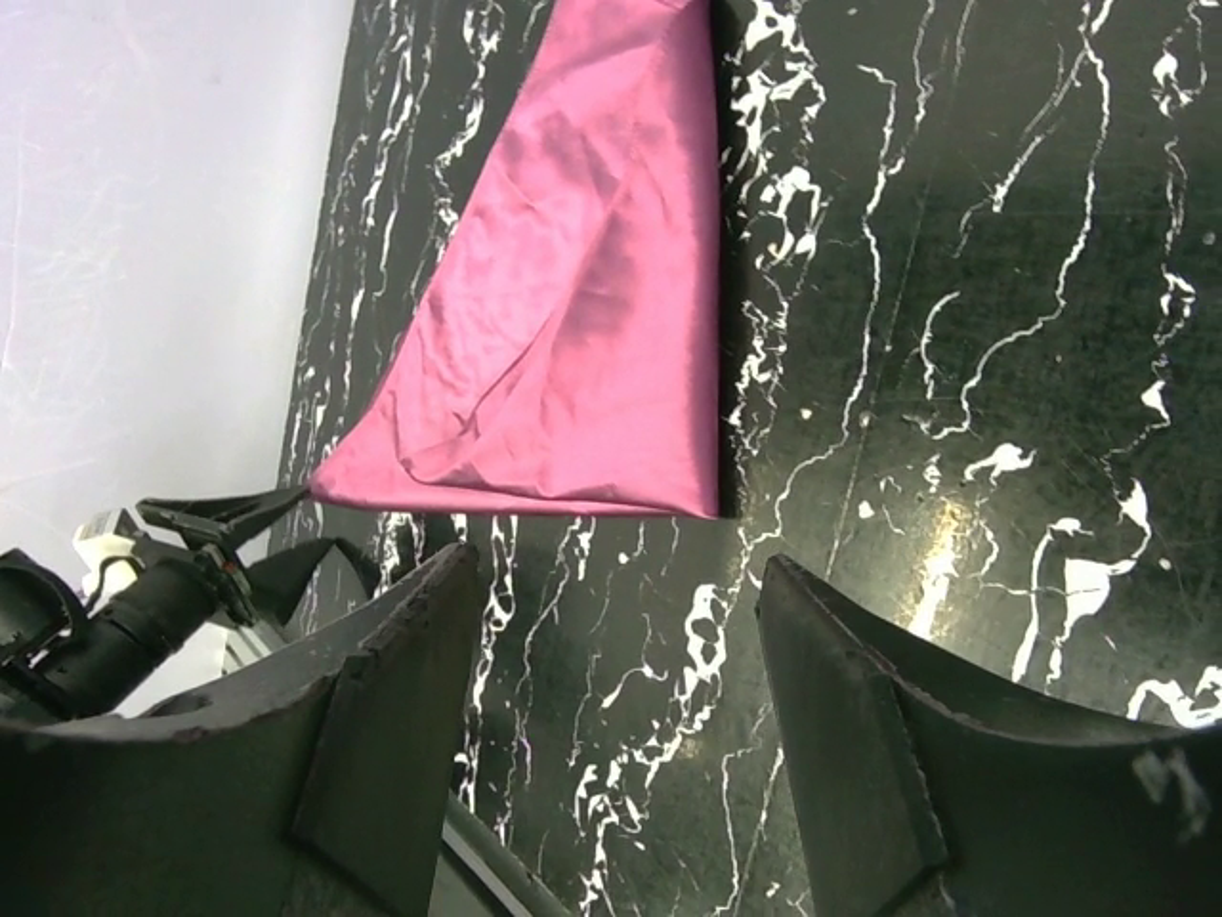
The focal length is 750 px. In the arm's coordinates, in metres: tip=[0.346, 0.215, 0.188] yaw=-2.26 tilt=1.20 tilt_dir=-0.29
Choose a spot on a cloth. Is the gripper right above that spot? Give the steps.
Cloth: at (548, 386)
Spot straight below the gripper: (957, 572)
Error right in the picture ≈ -0.204 m
Error up in the picture ≈ 0.106 m
Picture right, in the arm's axes = (cos(yaw), sin(yaw)) = (cos(-2.26), sin(-2.26)) = (-0.636, -0.772)
Picture up, in the arm's axes = (-sin(yaw), cos(yaw)) = (0.772, -0.636)
Move = error right × picture right + error up × picture up = -0.204 × (-0.636, -0.772) + 0.106 × (0.772, -0.636) = (0.212, 0.090) m
Goal = tip + move = (0.346, 0.215) + (0.212, 0.090) = (0.558, 0.305) m
Length of the move = √(0.212² + 0.090²) = 0.230 m
Lined up (within 0.02 m)? 0.230 ≥ 0.02, so no
